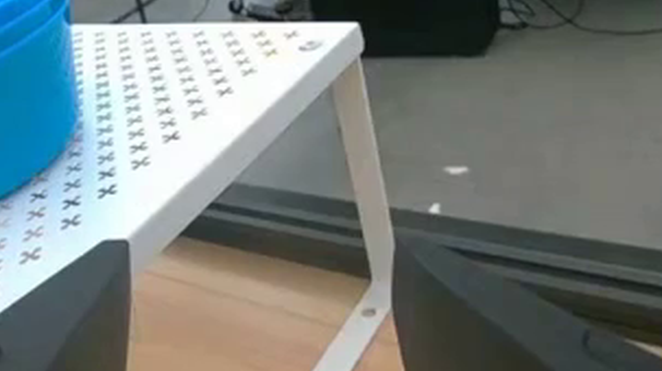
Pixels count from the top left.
Input: Do you think the spot at 529,7 or the spot at 586,223 is closer to the camera?
Output: The spot at 586,223
Input: Straight-line distance, the spot at 553,136 to the spot at 529,7 (m)?
Output: 0.97 m
Input: When you look at this photo, can you tell me which of the two, the spot at 359,101 or the spot at 553,136, is positioned farther away from the camera that took it?
Output: The spot at 553,136
Input: Which one is farther, camera-wise: the spot at 621,345 or the spot at 95,210?
Output: The spot at 95,210
Input: Give me the direct distance from the spot at 95,210 to the spot at 359,101. Answer in m.
Output: 0.13 m
